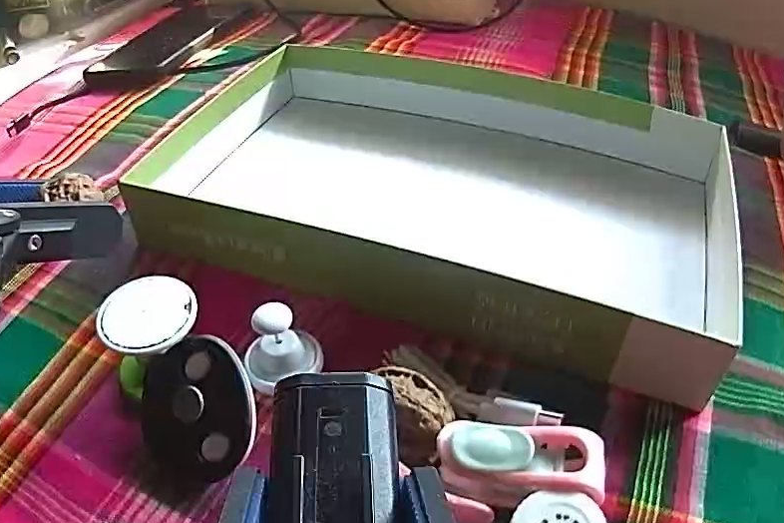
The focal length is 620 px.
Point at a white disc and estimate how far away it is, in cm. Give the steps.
Pixel: (146, 314)
Edges: (94, 329), (199, 303)
Span in the image = √((199 − 94)² + (329 − 303)²) = 108 px
Physical span ≈ 3.6 cm
Distance from the camera = focal length × physical span / span in the image = 620 × 3.6 / 108 = 20.7 cm
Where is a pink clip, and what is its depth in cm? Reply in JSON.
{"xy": [523, 462], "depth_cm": 15.4}
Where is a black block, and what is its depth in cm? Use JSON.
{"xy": [333, 492], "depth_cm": 10.6}
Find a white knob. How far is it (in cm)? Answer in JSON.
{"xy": [280, 342], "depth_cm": 19.5}
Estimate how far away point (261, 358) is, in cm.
19.4
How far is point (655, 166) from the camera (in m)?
0.267
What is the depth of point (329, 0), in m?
0.453
